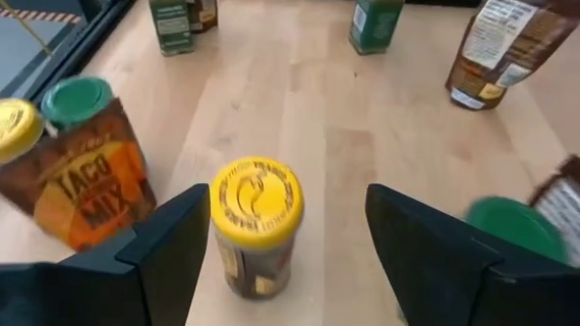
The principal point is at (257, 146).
<question>Tell me the x, y, z offset in cm from the gripper's fingertips to the packet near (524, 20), along camera axes x right, y down, z forward.</question>
<answer>23.7, -13.5, 19.2</answer>
